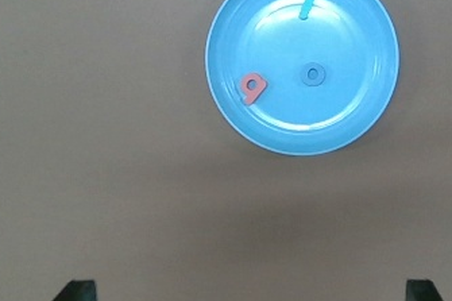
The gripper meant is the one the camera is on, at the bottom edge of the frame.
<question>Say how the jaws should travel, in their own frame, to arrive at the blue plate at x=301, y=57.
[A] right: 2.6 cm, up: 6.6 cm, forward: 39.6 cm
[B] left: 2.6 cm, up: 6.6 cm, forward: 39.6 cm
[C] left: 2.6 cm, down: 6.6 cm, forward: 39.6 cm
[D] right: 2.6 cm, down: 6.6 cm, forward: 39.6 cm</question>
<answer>[A] right: 2.6 cm, up: 6.6 cm, forward: 39.6 cm</answer>
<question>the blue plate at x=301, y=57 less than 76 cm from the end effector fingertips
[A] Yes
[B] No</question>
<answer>[A] Yes</answer>
